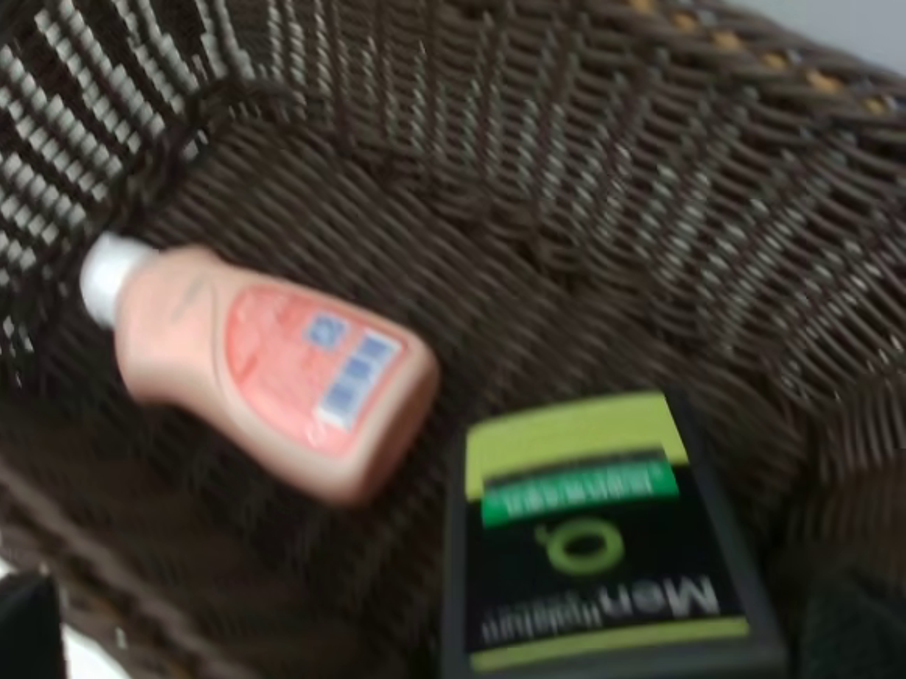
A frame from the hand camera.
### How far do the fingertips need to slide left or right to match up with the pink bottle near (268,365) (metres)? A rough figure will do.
About 0.04 m to the left, I think.

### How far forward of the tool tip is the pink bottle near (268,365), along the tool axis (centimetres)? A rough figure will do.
About 14 cm along the axis.

